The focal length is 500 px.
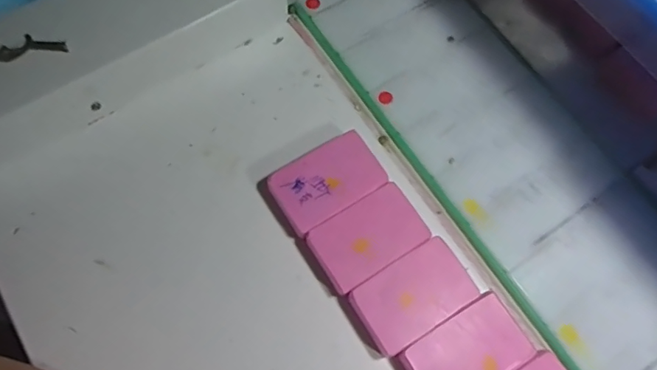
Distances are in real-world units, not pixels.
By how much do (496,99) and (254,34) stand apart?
0.184m

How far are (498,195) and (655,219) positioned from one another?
0.108 m

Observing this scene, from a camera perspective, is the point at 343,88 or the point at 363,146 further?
the point at 343,88

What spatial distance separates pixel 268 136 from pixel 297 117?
25mm

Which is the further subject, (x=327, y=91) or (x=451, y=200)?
(x=327, y=91)

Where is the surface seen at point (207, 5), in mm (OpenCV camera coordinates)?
(-80, -119, 333)

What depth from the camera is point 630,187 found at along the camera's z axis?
13.70 inches

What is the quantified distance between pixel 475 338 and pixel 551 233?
0.301 ft

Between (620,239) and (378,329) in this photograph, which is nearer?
(378,329)

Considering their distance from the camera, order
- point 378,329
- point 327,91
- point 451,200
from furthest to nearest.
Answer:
point 327,91 → point 451,200 → point 378,329

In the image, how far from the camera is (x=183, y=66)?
35.3cm

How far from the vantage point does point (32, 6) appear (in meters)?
0.327

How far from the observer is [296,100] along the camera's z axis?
36.0cm

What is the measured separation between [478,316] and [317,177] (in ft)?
0.420

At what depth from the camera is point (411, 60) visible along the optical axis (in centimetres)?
36.9

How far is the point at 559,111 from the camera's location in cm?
36.4

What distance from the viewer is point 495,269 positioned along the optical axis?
32.2cm

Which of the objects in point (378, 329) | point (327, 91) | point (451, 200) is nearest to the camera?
point (378, 329)

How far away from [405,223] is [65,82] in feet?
0.743

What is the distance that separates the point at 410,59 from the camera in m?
0.369

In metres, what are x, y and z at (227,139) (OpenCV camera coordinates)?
(-0.070, -0.031, 0.346)

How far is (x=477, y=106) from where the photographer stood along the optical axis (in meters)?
0.361

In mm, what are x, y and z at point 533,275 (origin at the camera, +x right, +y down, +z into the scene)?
(130, 57, 320)
